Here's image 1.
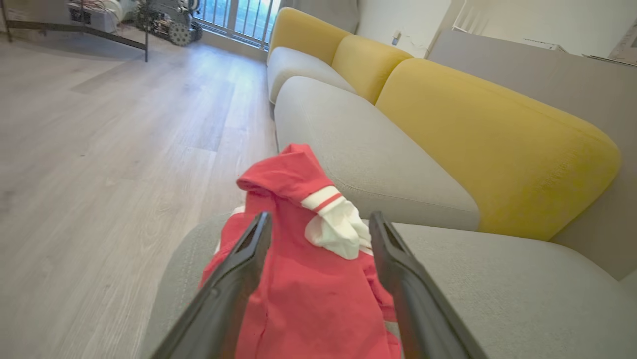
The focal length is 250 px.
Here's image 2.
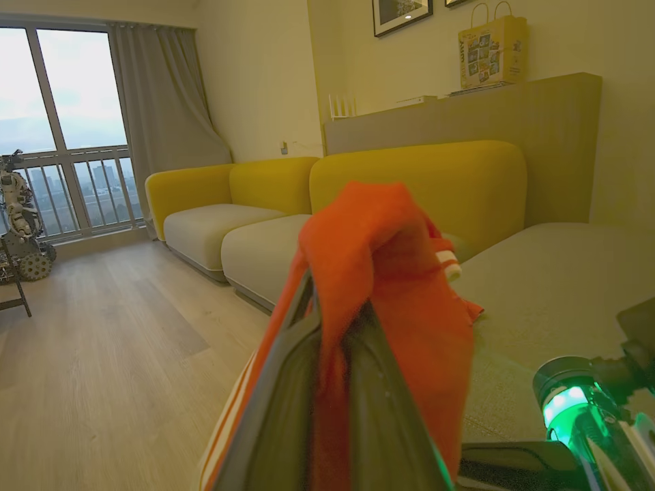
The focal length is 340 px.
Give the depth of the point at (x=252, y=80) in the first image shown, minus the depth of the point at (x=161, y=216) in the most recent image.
-40.1 cm
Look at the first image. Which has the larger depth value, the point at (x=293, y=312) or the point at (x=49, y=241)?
the point at (x=49, y=241)
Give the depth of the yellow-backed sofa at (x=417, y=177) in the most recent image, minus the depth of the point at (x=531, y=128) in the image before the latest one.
65.5 cm
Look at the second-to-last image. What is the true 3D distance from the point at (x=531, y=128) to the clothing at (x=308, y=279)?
87.6 cm
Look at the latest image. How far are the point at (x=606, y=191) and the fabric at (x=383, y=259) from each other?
160.7 cm
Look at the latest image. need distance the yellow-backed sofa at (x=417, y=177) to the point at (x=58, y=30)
363.9 cm
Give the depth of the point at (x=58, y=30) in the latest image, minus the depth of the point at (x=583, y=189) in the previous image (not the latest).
225.5 cm
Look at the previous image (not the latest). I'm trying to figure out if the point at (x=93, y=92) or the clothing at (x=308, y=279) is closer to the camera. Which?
the clothing at (x=308, y=279)
